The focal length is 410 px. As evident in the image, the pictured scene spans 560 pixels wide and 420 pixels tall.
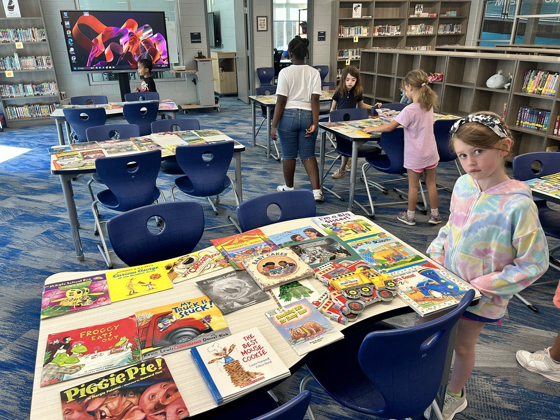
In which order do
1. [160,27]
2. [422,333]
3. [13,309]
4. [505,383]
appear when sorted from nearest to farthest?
1. [422,333]
2. [505,383]
3. [13,309]
4. [160,27]

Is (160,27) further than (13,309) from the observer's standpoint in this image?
Yes

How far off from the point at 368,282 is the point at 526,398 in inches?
49.0

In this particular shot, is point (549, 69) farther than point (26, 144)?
No

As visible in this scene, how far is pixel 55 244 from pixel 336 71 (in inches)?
300

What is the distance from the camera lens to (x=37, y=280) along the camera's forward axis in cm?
310

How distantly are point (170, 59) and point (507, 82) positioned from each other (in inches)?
265

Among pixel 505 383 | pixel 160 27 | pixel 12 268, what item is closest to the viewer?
pixel 505 383

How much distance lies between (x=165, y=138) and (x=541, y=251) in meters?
3.18

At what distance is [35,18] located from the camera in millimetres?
7766

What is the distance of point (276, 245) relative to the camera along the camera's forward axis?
74.2 inches

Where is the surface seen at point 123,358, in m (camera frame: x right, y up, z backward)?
(-0.47, -0.45, -1.24)

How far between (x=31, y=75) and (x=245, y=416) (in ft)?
29.7

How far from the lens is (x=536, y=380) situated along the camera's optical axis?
2.19 metres

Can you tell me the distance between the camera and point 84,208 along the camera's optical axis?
4.40m

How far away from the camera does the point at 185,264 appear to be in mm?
1749

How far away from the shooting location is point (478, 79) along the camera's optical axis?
5754 millimetres

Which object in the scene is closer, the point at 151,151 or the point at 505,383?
the point at 505,383

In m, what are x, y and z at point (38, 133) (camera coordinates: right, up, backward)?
(-4.52, 1.43, -7.65)

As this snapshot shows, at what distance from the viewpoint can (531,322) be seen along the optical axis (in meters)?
2.62

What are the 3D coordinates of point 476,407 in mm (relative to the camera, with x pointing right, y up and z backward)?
(970, -974, -2021)

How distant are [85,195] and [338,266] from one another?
3969 millimetres

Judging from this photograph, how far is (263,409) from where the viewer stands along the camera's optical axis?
1432mm
